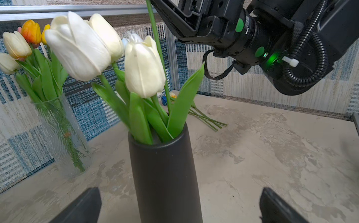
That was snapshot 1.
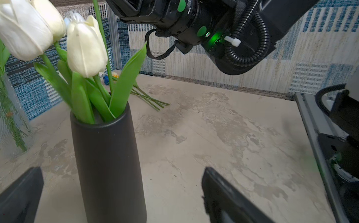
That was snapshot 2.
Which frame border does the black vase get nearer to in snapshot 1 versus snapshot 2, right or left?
right

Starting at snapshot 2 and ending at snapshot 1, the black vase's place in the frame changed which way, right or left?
right

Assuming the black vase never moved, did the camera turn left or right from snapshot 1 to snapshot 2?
right

